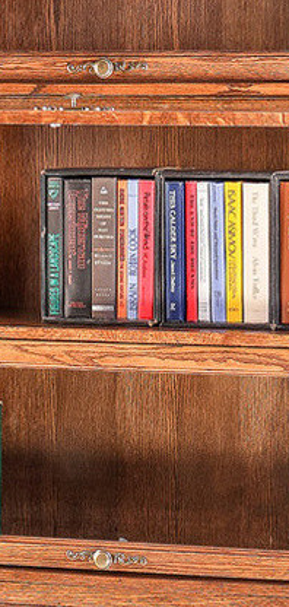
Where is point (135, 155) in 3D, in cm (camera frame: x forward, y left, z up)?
(423, 2, 28)

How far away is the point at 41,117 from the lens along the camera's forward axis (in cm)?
387

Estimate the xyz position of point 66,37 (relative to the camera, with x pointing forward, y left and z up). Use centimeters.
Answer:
(421, 15, 50)

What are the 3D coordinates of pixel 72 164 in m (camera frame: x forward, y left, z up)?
(4.27, 0.14, 0.27)

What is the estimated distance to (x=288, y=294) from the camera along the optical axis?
388 centimetres

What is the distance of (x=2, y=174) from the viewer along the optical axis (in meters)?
4.31

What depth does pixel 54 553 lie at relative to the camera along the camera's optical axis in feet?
13.0

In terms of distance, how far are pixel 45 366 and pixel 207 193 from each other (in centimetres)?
42

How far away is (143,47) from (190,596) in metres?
1.02

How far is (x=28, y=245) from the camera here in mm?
4310

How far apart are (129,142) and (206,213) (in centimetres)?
35

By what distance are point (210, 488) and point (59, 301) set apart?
464mm

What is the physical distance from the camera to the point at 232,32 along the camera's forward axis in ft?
13.4

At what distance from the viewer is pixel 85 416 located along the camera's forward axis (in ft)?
14.0

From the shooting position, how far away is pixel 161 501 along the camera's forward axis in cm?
418

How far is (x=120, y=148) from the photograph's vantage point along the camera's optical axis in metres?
4.24

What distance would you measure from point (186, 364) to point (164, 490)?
418mm

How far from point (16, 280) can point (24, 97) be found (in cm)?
50
